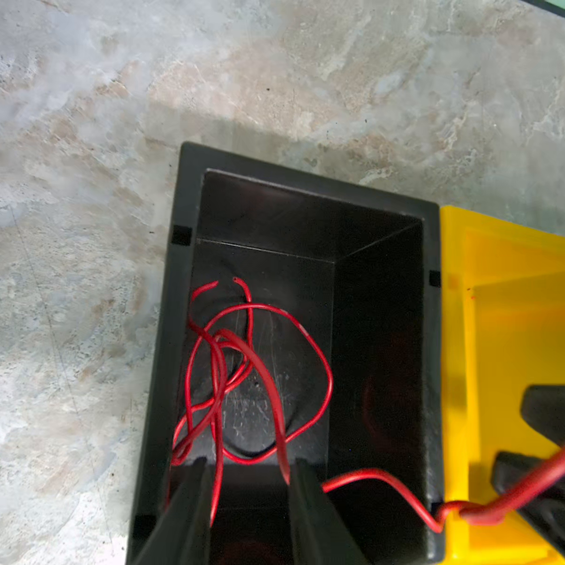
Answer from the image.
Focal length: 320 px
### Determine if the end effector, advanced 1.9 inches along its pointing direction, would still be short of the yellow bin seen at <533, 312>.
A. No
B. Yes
B. Yes

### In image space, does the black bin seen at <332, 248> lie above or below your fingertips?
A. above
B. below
A. above

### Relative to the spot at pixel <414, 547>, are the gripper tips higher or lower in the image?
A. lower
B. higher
B. higher

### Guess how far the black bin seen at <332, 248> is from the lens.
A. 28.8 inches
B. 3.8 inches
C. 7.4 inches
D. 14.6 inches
C. 7.4 inches

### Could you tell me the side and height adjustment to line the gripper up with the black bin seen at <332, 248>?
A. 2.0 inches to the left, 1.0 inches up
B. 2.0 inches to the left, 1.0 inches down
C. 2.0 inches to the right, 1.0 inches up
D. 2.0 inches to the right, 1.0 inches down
C. 2.0 inches to the right, 1.0 inches up

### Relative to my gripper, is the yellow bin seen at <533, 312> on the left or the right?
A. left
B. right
B. right

